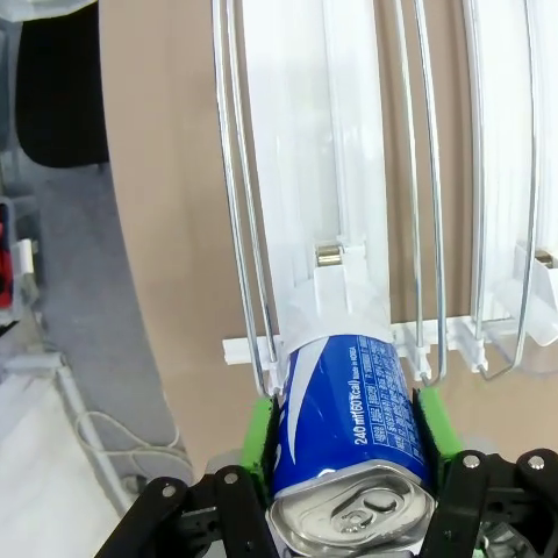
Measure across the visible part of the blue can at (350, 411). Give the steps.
True size ≈ 4.1 cm
Edges: (280, 417), (410, 407)
Apparent size = √((410 - 280)² + (417 - 407)²) = 130 px
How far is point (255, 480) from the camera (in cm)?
10.5
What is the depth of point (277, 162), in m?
0.202
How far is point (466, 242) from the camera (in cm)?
22.9
